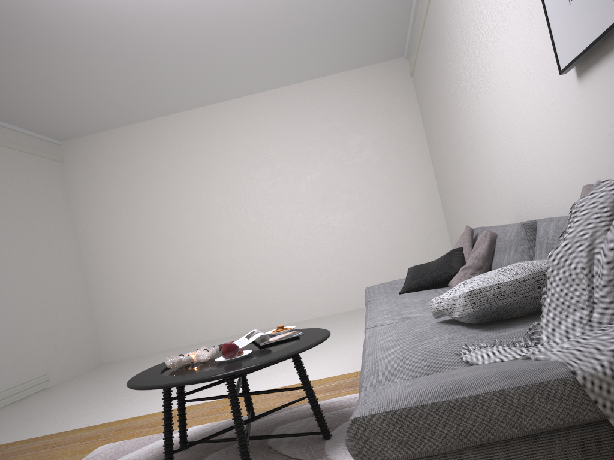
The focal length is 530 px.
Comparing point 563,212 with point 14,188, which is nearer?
point 563,212

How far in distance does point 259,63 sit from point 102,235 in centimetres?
335

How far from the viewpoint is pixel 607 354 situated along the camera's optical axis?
3.16ft

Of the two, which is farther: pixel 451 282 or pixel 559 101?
pixel 451 282

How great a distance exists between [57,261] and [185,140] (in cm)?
232

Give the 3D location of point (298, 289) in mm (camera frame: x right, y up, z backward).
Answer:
(-401, -808, -7264)

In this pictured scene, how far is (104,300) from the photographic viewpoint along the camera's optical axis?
295 inches

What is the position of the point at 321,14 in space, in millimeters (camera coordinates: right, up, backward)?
(-74, 2206, -5407)

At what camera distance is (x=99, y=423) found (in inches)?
147

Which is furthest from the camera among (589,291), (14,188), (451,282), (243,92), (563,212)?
(243,92)

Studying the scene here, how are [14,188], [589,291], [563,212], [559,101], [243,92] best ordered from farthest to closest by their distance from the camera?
[243,92] → [14,188] → [563,212] → [559,101] → [589,291]

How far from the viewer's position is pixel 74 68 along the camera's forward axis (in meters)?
5.39

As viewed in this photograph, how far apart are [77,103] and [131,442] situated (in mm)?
4711

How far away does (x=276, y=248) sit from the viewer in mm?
7305

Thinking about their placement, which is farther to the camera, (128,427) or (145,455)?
(128,427)

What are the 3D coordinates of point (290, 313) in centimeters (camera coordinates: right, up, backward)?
(-52, -114, -727)

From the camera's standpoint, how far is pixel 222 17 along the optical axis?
5.01m

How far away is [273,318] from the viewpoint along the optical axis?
729 centimetres

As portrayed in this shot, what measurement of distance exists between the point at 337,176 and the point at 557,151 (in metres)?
4.67

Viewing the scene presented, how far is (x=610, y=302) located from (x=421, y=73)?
564 cm

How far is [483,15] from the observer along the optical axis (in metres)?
3.46

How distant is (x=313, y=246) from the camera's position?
7267mm

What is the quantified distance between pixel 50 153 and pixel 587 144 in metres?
7.05
